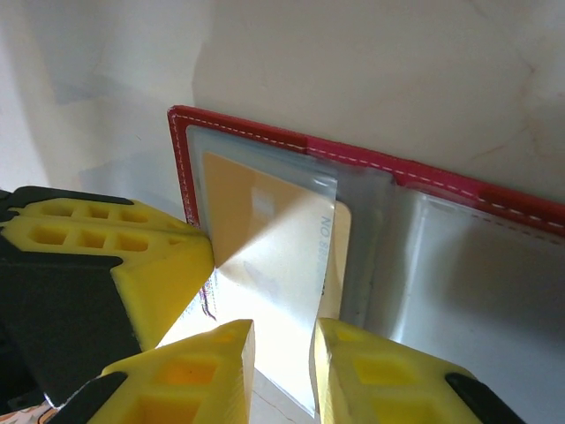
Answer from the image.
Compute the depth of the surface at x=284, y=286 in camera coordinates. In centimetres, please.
I'd say 10.2 centimetres.
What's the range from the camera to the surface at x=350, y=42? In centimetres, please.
Roughly 7.5 centimetres from the viewpoint.
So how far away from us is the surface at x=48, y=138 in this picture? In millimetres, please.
Around 250 millimetres.
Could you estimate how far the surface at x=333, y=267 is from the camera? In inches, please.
3.4 inches.
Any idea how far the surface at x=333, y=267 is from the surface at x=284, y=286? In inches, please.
They're about 0.9 inches apart.
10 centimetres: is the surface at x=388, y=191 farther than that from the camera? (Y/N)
N
